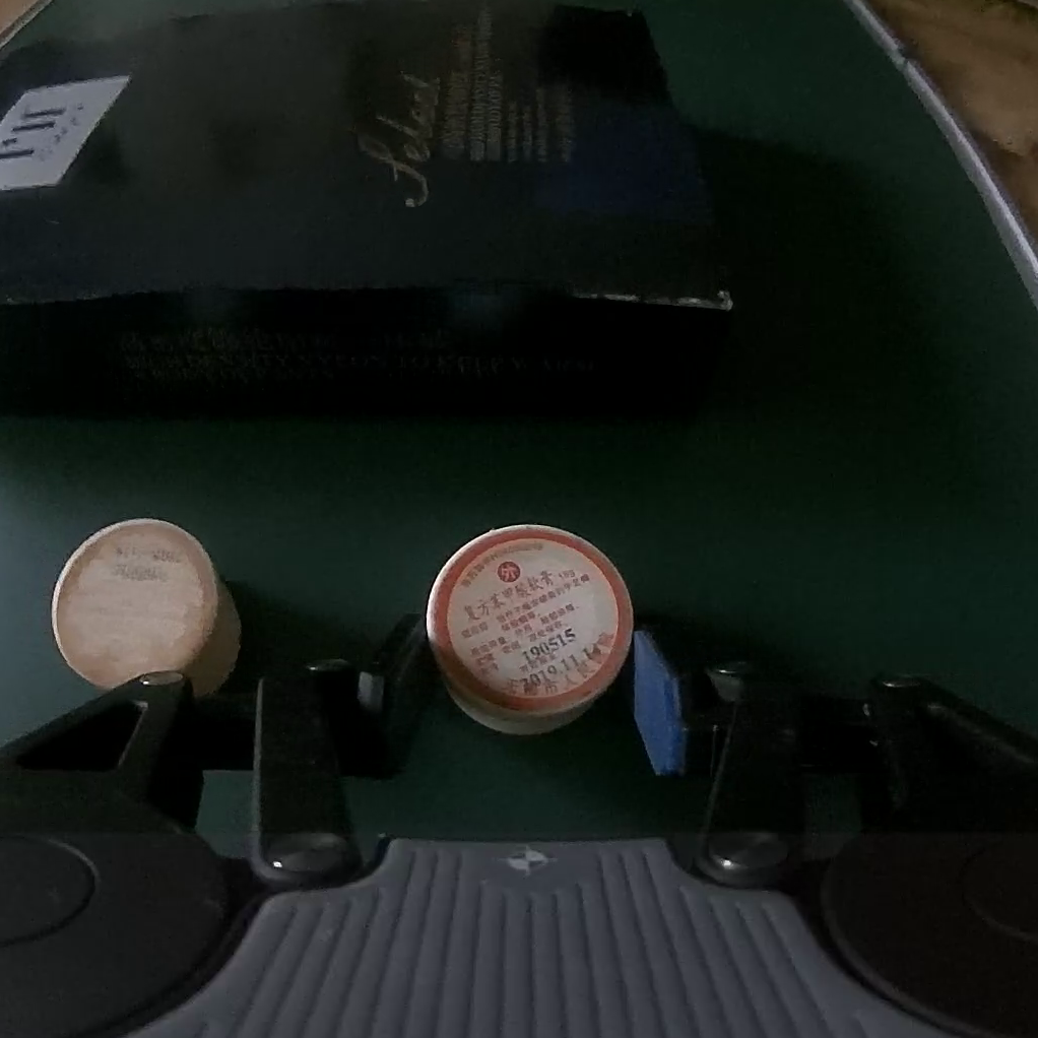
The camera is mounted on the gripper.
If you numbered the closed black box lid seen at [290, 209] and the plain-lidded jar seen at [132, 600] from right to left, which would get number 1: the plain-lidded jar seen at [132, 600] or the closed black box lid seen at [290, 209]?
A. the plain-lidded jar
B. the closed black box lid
B
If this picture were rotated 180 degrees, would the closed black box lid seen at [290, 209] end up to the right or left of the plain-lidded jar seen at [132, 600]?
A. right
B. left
B
